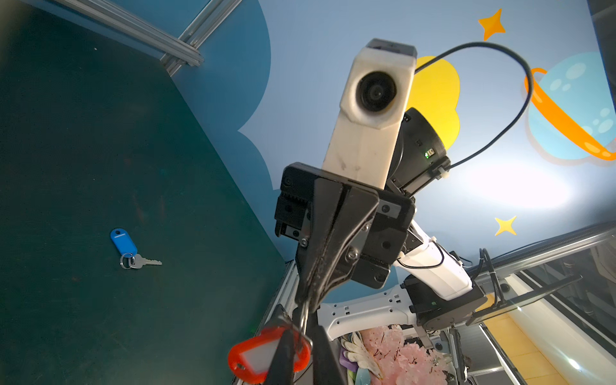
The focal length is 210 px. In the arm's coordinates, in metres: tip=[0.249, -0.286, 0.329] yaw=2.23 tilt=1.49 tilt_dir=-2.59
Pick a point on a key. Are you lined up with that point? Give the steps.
Key: at (138, 261)
Going straight down, the gripper lands at: (258, 355)
Offset right in the image ≈ -0.019 m
Offset up in the image ≈ 0.197 m
Image right, in the arm's axes = (cos(yaw), sin(yaw)) = (cos(2.23), sin(2.23)) = (-0.612, 0.790)
Image up, in the arm's axes = (-sin(yaw), cos(yaw)) = (-0.790, -0.612)
Move = offset right · image right + offset up · image up = -0.019 · (-0.612, 0.790) + 0.197 · (-0.790, -0.612) = (-0.144, -0.136) m
New position = tip + move = (0.249, -0.286) + (-0.144, -0.136) = (0.105, -0.422) m
Length of the move = √((-0.144)² + (-0.136)²) = 0.198 m
Lined up (within 0.02 m)? 0.198 ≥ 0.02, so no
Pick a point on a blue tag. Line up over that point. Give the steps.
Blue tag: at (120, 237)
Going straight down, the gripper lands at: (258, 355)
Offset right in the image ≈ -0.059 m
Offset up in the image ≈ 0.211 m
Image right, in the arm's axes = (cos(yaw), sin(yaw)) = (cos(2.23), sin(2.23)) = (-0.612, 0.790)
Image up, in the arm's axes = (-sin(yaw), cos(yaw)) = (-0.790, -0.612)
Move = offset right · image right + offset up · image up = -0.059 · (-0.612, 0.790) + 0.211 · (-0.790, -0.612) = (-0.131, -0.176) m
New position = tip + move = (0.249, -0.286) + (-0.131, -0.176) = (0.118, -0.462) m
Length of the move = √((-0.131)² + (-0.176)²) = 0.219 m
Lined up already (within 0.02 m)? 0.219 ≥ 0.02, so no
